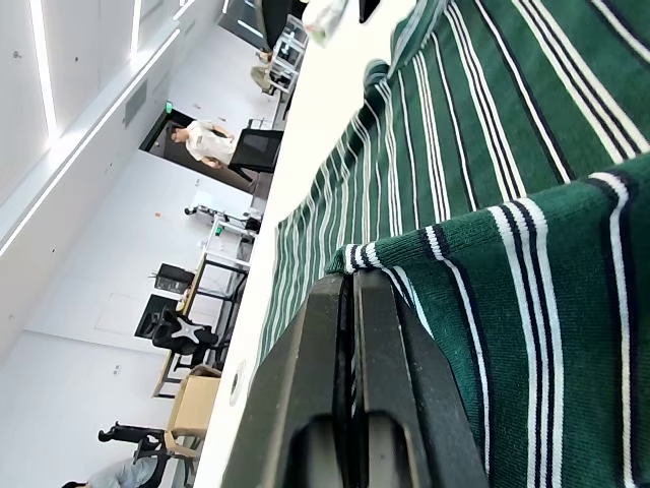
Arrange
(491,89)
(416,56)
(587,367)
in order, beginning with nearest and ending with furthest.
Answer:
(587,367) → (491,89) → (416,56)

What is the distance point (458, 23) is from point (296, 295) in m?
0.275

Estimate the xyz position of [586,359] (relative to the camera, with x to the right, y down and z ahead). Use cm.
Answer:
(5.6, 2.2, 6.9)

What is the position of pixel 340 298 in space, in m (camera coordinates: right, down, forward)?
(0.001, 0.009, 0.071)

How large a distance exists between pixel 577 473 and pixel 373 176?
230mm

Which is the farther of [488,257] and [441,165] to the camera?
[441,165]

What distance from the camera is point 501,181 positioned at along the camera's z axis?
0.465ft

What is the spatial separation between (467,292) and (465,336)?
12 millimetres

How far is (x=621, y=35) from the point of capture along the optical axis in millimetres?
115

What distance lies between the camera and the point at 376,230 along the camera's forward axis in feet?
0.732

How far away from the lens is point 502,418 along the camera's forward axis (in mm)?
77

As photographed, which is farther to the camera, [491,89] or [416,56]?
[416,56]

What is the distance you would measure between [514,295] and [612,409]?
0.031 metres

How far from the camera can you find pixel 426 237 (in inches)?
2.95

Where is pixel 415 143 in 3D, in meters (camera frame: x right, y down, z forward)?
(0.055, -0.082, 0.217)

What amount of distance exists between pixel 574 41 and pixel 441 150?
7.4cm

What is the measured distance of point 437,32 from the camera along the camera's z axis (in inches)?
9.53

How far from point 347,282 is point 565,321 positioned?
0.168 feet

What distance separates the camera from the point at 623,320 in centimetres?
7.0

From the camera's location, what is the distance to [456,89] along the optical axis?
0.196 metres

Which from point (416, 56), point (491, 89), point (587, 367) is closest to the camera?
point (587, 367)

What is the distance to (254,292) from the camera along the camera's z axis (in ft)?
1.844

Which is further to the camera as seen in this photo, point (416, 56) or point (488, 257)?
point (416, 56)
